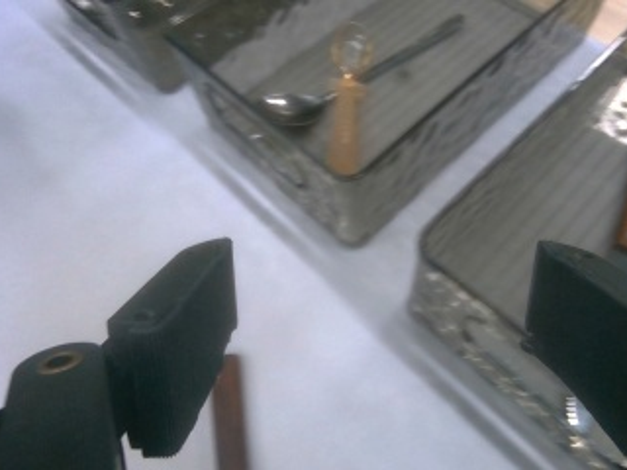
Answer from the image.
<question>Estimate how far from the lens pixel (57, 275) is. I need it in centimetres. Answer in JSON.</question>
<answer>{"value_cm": 26.9}</answer>
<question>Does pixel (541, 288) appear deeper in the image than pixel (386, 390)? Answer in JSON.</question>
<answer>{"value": false}</answer>
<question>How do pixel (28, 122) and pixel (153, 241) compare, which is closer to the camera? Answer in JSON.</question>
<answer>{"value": "pixel (153, 241)"}</answer>
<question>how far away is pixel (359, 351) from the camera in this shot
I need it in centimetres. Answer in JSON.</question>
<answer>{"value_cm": 22.8}</answer>
